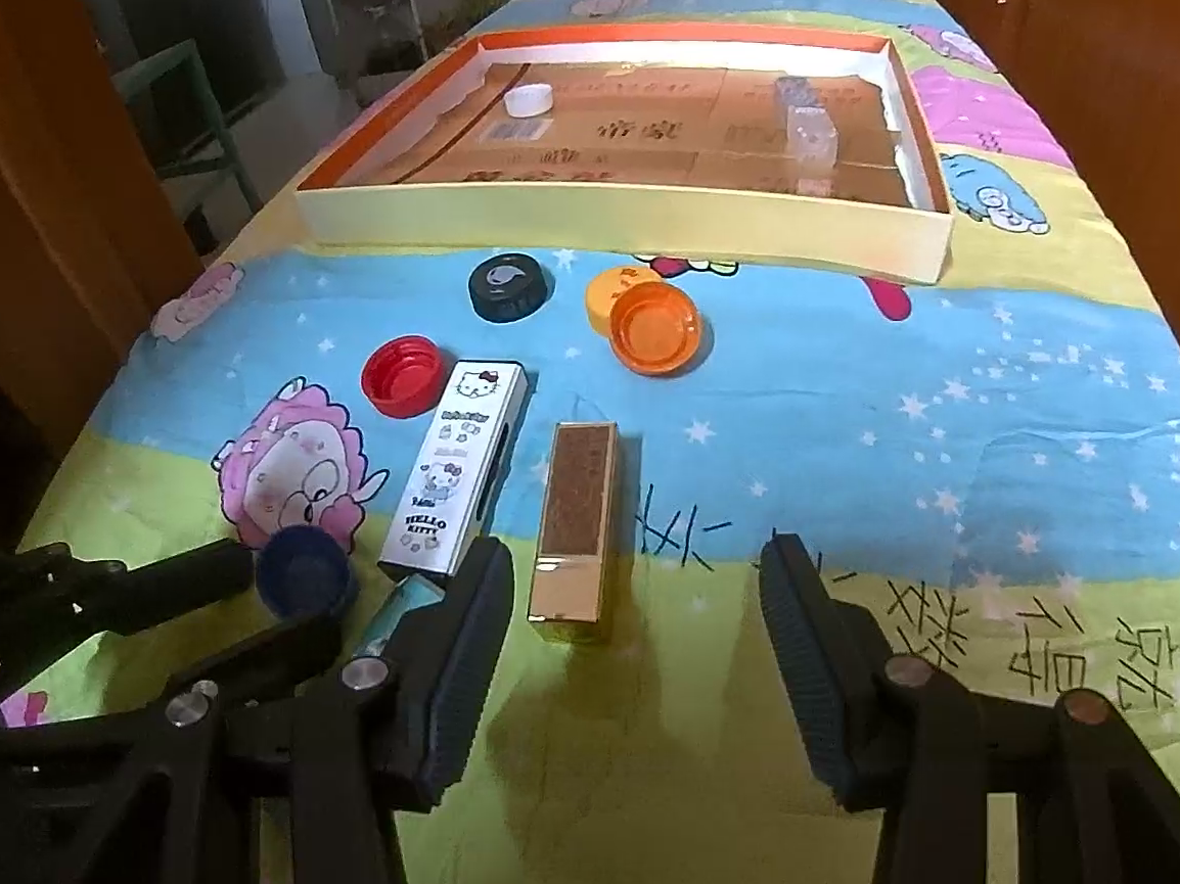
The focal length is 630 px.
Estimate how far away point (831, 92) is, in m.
0.354
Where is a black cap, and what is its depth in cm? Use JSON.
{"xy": [507, 286], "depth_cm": 23.4}
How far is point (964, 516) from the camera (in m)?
0.166
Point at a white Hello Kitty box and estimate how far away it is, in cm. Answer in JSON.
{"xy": [462, 461], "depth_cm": 18.4}
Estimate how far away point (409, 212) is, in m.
0.262
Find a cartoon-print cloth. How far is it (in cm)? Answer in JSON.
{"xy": [996, 452], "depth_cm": 17.9}
